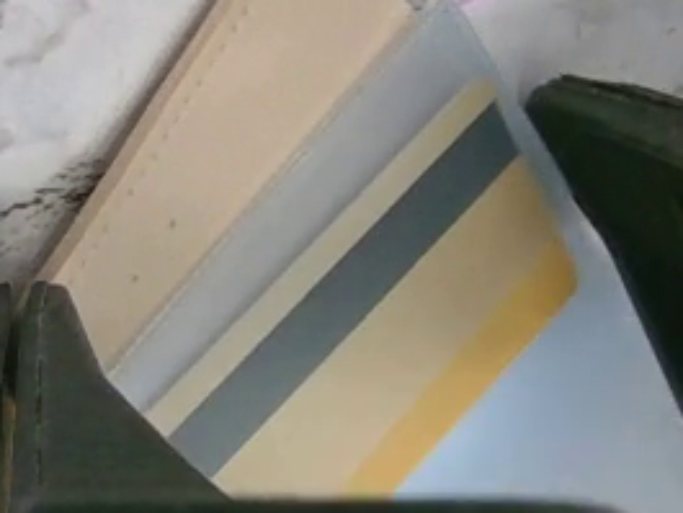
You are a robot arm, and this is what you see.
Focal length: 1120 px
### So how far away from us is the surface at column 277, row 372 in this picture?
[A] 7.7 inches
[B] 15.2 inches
A

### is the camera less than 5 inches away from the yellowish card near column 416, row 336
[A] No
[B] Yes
A

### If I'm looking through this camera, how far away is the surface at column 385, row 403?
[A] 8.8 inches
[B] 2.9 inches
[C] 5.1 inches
A

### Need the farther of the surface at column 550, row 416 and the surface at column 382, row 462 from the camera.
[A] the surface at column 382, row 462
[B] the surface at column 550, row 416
B

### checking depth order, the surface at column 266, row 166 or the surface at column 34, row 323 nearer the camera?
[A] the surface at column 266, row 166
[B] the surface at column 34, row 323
B

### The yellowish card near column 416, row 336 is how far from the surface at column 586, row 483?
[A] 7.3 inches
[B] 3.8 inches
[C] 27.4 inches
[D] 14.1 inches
B

